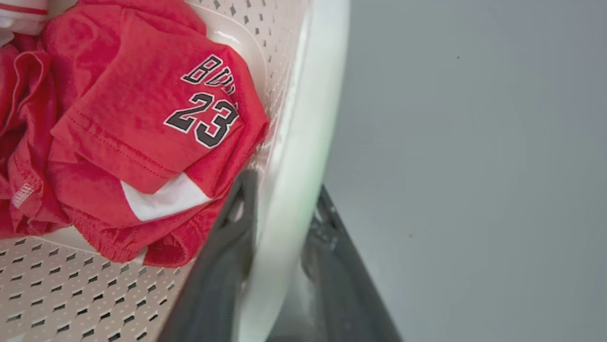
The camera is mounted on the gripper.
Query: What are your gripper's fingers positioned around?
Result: The fingers are on either side of the basket's pale rim.
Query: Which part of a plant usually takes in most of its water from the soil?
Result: The roots
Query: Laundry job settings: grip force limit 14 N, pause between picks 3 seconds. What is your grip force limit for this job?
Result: 14 N
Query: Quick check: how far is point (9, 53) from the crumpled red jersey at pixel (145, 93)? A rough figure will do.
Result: Around 9 centimeters
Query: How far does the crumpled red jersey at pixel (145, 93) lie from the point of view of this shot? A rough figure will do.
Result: Around 19 centimeters
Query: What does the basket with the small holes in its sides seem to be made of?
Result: Plastic
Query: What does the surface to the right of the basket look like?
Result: It is a plain, smooth grey surface with a few tiny dark specks.
